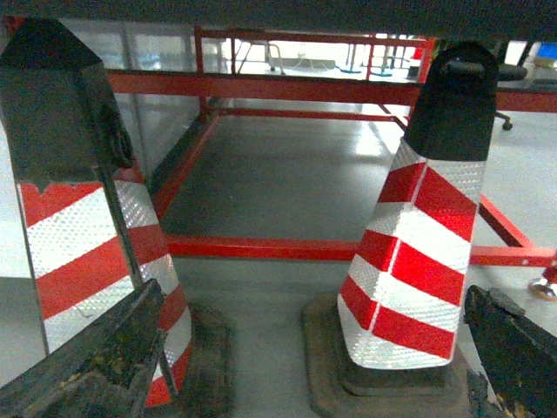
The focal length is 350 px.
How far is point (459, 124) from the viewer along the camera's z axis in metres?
0.49

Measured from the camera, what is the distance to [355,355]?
0.67 meters

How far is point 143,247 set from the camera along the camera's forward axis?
502 millimetres

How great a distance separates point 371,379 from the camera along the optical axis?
26.92 inches

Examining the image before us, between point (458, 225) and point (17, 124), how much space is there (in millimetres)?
603

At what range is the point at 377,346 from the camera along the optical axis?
646 mm

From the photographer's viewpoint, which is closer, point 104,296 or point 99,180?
point 99,180

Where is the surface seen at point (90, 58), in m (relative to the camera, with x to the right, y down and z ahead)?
(-0.230, -0.186, 0.409)

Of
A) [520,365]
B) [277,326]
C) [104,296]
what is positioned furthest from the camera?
[277,326]

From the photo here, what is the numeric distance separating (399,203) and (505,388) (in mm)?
496

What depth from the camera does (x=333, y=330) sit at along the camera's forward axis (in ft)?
2.69

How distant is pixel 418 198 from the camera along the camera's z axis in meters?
0.53

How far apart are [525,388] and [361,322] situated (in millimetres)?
605

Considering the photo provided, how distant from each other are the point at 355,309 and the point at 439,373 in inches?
8.13

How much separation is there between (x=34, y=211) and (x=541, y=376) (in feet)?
1.68

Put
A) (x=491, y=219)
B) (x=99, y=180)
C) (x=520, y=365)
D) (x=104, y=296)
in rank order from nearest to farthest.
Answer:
(x=520, y=365) → (x=99, y=180) → (x=104, y=296) → (x=491, y=219)

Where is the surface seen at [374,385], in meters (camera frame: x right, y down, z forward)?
(0.172, 0.329, 0.684)

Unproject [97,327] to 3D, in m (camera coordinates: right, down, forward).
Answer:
(-0.044, 0.026, 0.081)

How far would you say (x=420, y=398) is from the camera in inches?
27.10

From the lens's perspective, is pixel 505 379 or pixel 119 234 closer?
pixel 505 379

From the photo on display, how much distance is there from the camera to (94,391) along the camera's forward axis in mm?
67

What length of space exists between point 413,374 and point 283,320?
322mm
